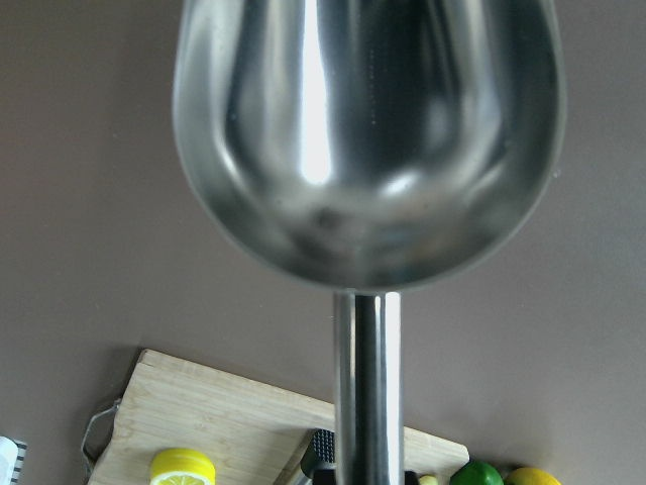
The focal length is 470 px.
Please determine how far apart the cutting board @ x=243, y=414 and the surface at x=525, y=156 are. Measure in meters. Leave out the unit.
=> 0.350
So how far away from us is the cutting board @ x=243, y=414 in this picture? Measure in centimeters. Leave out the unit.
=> 41.0
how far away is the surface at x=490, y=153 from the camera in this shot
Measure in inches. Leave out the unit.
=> 5.2
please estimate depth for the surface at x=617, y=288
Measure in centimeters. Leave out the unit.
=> 37.5
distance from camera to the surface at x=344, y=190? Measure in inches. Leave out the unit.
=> 5.1
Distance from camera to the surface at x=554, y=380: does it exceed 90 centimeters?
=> no
